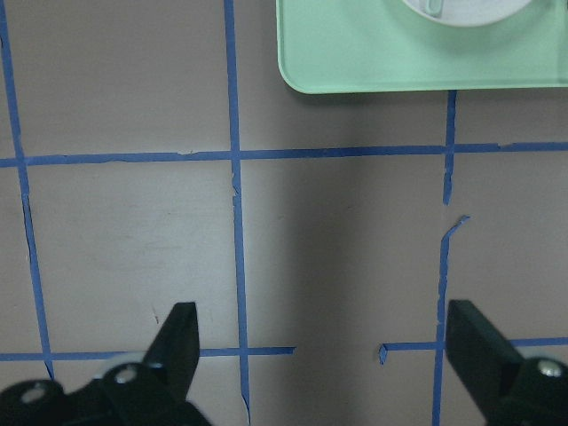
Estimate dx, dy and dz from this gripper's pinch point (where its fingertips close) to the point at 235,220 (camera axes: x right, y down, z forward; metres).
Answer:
(-0.076, -0.028, 0.323)

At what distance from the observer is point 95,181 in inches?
18.54

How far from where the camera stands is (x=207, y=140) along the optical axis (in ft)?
1.528

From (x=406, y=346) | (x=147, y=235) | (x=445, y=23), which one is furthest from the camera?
(x=406, y=346)

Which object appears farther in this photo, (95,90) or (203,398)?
(203,398)

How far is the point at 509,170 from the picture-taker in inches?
18.73

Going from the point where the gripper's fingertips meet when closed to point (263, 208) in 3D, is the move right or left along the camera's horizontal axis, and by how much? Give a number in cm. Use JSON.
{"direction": "left", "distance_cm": 4.4}

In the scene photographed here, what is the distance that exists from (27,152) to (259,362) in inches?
14.39

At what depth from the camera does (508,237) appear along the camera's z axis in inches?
19.29

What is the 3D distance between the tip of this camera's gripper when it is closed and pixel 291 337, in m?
0.369

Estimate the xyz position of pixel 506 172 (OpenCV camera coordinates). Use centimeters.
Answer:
(24.7, -4.5, 47.6)

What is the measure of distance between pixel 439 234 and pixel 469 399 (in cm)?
22.3

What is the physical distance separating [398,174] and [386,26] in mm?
161

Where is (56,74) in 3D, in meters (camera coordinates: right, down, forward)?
(-0.256, -0.150, 0.452)

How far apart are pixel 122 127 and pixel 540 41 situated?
0.469 meters

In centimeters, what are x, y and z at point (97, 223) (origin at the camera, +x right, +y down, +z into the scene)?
(-22.4, 1.3, 47.9)

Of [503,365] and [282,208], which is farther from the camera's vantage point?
[282,208]

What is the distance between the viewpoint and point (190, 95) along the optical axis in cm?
45.7

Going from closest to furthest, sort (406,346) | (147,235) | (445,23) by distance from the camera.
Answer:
(445,23) < (147,235) < (406,346)

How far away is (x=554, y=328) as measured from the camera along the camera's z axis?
1.677 ft

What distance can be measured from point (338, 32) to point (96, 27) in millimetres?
260

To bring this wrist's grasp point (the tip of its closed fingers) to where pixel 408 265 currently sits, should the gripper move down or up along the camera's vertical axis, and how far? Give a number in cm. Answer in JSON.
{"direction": "down", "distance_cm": 2.6}

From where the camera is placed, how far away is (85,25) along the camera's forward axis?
443 millimetres

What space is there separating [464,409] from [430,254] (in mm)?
214

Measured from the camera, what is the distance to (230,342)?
51.0 cm

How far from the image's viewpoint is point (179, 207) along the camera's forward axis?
47.7cm

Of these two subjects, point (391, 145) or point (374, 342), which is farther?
point (374, 342)
